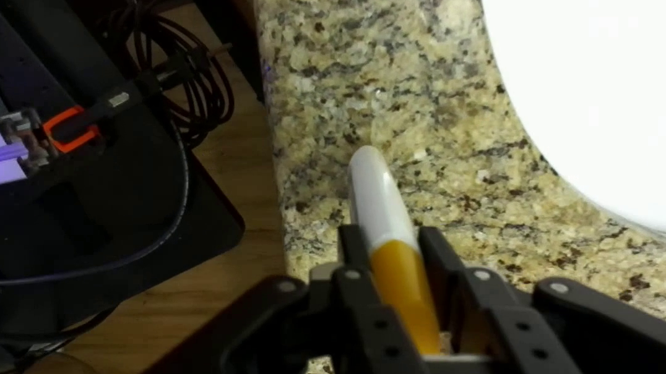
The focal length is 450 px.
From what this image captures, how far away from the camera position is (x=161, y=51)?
1.860 feet

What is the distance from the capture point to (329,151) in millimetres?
248

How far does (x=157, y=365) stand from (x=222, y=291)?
1.469 metres

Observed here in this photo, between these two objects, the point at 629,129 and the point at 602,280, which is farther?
the point at 602,280

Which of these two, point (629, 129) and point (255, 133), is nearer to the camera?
point (629, 129)

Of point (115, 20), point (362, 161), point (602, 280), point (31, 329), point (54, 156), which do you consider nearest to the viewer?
point (362, 161)

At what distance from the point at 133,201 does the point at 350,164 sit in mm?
270

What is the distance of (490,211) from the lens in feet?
0.862

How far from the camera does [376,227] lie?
0.170 meters

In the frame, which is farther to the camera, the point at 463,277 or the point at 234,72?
the point at 234,72

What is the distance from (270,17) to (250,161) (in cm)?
105.9

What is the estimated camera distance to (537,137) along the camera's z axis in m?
0.242

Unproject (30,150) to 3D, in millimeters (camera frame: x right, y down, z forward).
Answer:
(-243, -29, 355)

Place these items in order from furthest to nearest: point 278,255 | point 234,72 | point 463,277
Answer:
point 278,255, point 234,72, point 463,277

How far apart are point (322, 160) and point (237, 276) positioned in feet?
4.193

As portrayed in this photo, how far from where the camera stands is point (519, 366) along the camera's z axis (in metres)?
0.086

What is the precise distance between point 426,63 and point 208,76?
380mm

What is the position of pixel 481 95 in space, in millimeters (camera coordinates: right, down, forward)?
(73, -45, 231)

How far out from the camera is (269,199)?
1314 millimetres

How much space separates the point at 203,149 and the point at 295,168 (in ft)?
3.444

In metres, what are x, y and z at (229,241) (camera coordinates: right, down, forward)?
(-0.100, 0.052, 0.429)

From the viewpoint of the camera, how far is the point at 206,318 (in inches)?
60.99

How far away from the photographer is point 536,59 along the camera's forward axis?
225 millimetres
